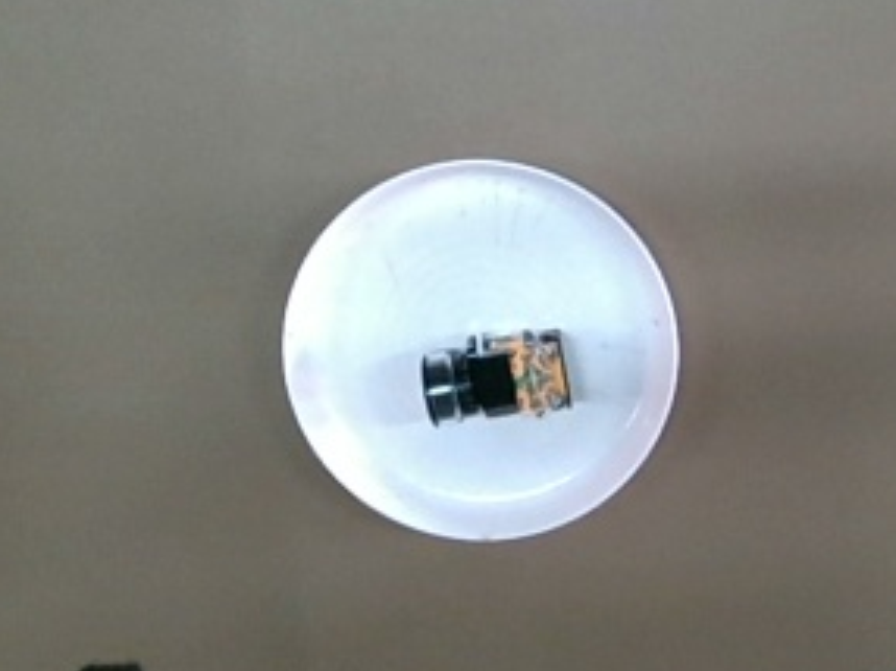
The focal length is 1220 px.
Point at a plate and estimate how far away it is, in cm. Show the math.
Location: (449, 255)
Edge pixels: (283, 349), (678, 349)
Size in pixels = 678 - 283 = 395 px
Physical size ≈ 18.6 cm
Depth = focal length · physical size / size in pixels = 1220 · 18.6 / 395 = 57.4 cm
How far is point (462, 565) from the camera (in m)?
0.608
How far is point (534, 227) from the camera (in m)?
0.571
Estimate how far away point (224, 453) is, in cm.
59.5
